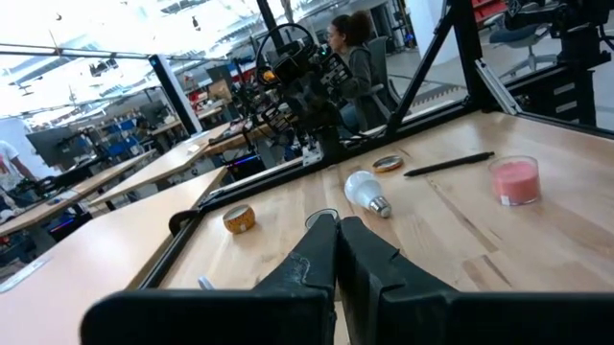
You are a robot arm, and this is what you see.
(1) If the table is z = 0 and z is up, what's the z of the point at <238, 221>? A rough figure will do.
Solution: 4 cm
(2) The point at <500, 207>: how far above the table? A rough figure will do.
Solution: 0 cm
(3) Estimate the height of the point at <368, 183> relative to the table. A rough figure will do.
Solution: 5 cm
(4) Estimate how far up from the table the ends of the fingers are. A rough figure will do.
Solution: 19 cm
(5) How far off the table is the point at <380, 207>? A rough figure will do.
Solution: 2 cm
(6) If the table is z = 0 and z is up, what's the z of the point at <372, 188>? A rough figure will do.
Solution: 4 cm
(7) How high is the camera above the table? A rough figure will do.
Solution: 25 cm
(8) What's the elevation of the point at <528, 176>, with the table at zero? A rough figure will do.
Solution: 3 cm
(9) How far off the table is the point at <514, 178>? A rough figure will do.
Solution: 3 cm
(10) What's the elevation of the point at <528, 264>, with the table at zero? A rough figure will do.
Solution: 0 cm
